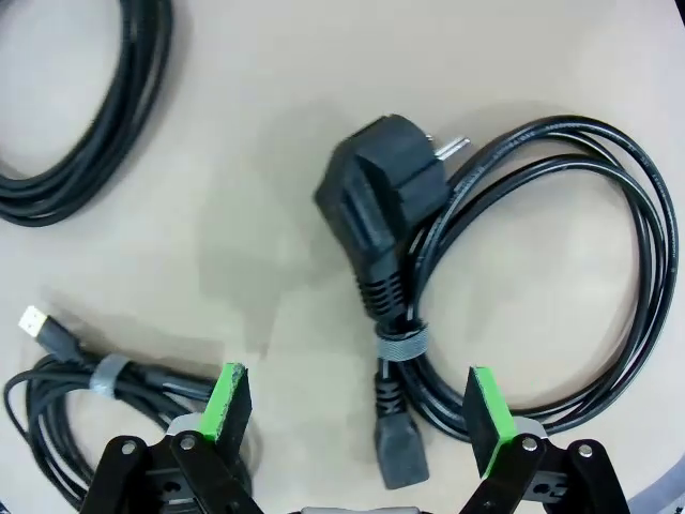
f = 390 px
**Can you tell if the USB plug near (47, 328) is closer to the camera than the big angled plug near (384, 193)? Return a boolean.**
false

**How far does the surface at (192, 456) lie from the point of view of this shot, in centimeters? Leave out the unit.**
8.3

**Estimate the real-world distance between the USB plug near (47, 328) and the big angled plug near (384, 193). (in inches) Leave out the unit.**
6.2

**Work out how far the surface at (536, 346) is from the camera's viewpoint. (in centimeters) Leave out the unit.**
16.1

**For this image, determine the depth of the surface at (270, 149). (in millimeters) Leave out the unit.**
136

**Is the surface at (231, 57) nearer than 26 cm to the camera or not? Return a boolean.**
true

